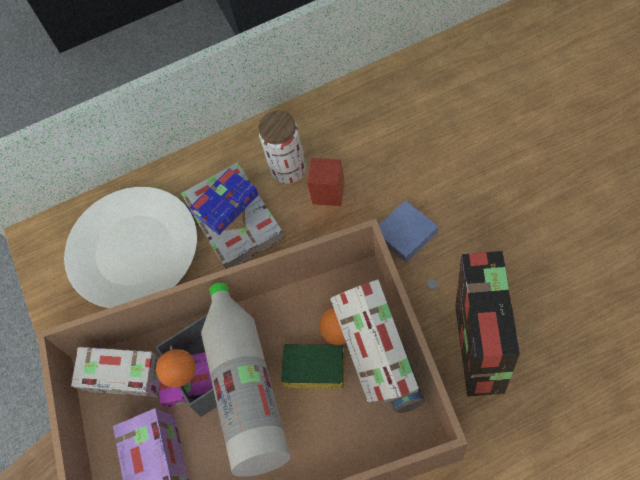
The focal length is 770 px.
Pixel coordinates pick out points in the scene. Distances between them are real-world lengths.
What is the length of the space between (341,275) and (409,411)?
0.274 m

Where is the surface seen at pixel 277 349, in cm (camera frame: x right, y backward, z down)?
(-7.4, -134.0, 19.2)

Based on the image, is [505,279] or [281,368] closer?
[505,279]

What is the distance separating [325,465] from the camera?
124.2 cm

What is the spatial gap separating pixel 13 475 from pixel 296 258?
1.980 ft

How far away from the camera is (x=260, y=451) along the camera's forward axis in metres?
1.087

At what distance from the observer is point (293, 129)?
4.490 ft

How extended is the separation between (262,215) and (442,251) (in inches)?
13.41

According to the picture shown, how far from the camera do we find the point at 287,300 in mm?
1380

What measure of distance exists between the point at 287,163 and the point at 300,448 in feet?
1.686

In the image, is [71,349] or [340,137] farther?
[340,137]

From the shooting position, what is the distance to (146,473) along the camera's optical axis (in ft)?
3.919

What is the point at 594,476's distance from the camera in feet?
3.910

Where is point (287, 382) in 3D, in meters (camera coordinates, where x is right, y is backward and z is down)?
(-0.054, -1.276, 0.238)

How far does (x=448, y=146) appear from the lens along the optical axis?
1491mm

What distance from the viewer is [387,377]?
45.80 inches

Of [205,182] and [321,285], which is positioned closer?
[321,285]
